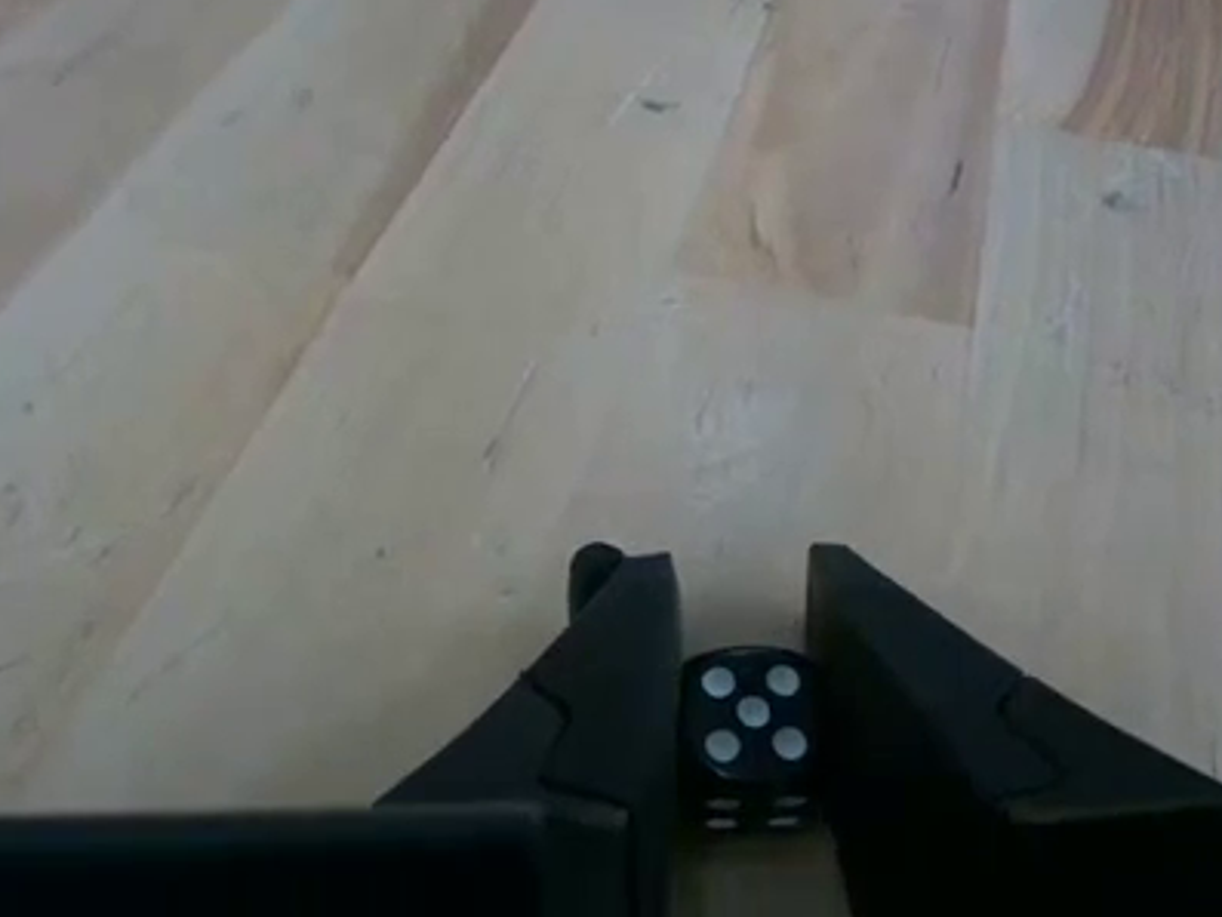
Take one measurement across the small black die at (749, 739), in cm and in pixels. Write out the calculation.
True size ~ 1.6 cm
Edge pixels: (749, 647), (749, 829)
Size in pixels = 829 - 647 = 182 px
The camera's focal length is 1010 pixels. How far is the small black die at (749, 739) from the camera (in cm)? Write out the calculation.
Depth = focal length * true size / size in pixels = 1010 * 1.6 / 182 = 8.9 cm
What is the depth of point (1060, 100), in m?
0.17
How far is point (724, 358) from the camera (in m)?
0.13
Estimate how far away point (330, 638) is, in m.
0.11
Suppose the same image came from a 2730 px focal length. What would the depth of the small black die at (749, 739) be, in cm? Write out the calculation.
Depth = focal length * true size / size in pixels = 2730 * 1.6 / 182 = 24.0 cm
